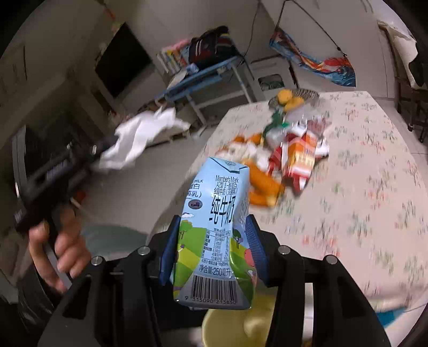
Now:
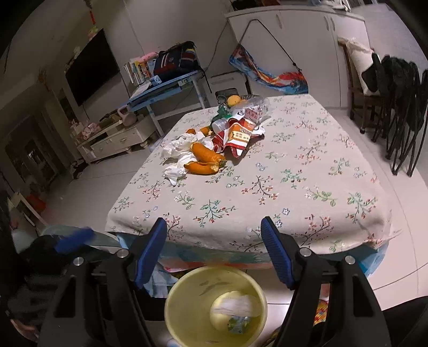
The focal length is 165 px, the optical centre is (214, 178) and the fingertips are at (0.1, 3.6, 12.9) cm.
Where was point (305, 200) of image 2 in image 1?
[367, 263]
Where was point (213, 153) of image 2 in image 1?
[270, 180]
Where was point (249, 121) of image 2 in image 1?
[311, 135]
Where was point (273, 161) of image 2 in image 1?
[340, 199]
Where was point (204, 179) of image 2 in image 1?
[259, 213]
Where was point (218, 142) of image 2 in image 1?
[275, 161]
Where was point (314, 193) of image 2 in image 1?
[378, 253]
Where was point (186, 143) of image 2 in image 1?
[237, 159]
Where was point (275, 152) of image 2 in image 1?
[342, 183]
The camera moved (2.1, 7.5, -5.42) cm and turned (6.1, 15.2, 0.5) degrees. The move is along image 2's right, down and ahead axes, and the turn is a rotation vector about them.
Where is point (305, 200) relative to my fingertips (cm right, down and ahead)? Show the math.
In image 1: (367, 263)
Lens distortion: too large to triangulate
Depth by eye ≈ 18.2 cm
Right of the camera ≈ 11.4 cm
Down from the camera ≈ 2.7 cm
Offset = (right, down, depth) - fingertips = (11.4, 2.7, 18.2) - (0.1, 3.6, 12.9) = (11.3, -0.9, 5.3) cm
Would closing now pinch that exact spot? no
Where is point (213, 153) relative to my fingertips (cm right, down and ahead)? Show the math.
In image 1: (270, 180)
Lens distortion: small
Corrected for the turn = (270, 180) rotated by (-6.1, -15.2, -0.5) degrees = (224, 197)
Shift in y = 197 - 153 = 44 px
Pixels from centre = 197 - 178 = 19 px
Depth = (focal length × move down - pixels from centre × move ahead) / shift = (165 × 7.5 - 19 × (-5.42)) / 44 = (1237.5 - (-102.98)) / 44 = 1340.48 / 44 = 30.5 cm
Right of the camera ≈ -0.1 cm
Down from the camera ≈ -4.8 cm
Offset = (right, down, depth) - fingertips = (-0.1, -4.8, 30.5) - (0.1, 3.6, 12.9) = (-0.2, -8.4, 17.6) cm
Would closing now pinch that exact spot? no
